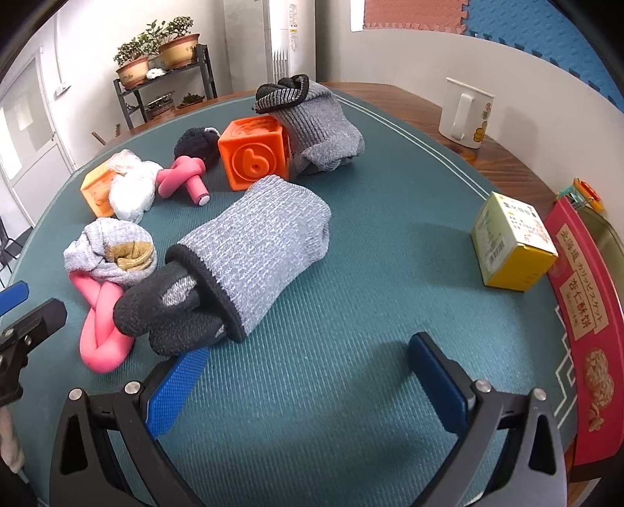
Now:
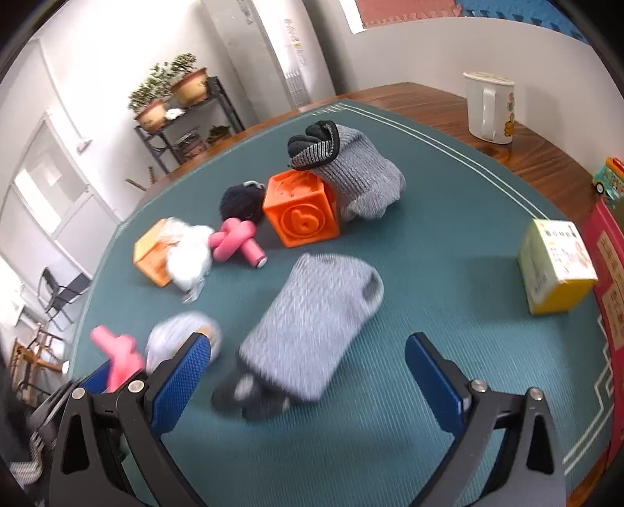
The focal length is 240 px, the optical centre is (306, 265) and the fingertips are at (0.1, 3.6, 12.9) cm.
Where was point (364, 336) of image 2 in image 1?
[303, 279]
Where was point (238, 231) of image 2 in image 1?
[187, 165]
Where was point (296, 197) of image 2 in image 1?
[253, 135]
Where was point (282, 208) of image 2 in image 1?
[236, 145]
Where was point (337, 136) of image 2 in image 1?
[307, 86]
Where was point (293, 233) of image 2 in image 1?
[241, 175]
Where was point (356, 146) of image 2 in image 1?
[323, 101]
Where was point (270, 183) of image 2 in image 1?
[230, 125]
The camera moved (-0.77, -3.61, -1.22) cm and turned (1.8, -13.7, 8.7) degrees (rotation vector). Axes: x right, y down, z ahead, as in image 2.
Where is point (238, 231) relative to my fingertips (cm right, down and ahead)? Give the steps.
In image 1: (187, 165)
Lens distortion: too large to triangulate
Depth ≈ 21.0 cm
Right of the camera ≈ -6.2 cm
Down from the camera ≈ -3.1 cm
From the fingertips = (right, down, depth) − fingertips = (-6.2, -3.1, 21.0) − (0.1, 3.6, 12.9) = (-6.3, -6.7, 8.1) cm
Would the fingertips close on that exact spot? no
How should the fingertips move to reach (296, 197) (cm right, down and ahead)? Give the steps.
In image 1: (253, 135)
Lens distortion: too large to triangulate
Depth ≈ 18.1 cm
Right of the camera = (x − centre x) × depth / focal length = (296 − 306) × 18.1 / 240 = -0.8 cm
Down from the camera = (y − centre y) × depth / focal length = (197 − 265) × 18.1 / 240 = -5.1 cm
From the fingertips = (right, down, depth) − fingertips = (-0.8, -5.1, 18.1) − (0.1, 3.6, 12.9) = (-0.9, -8.7, 5.2) cm
Would the fingertips close on that exact spot? no
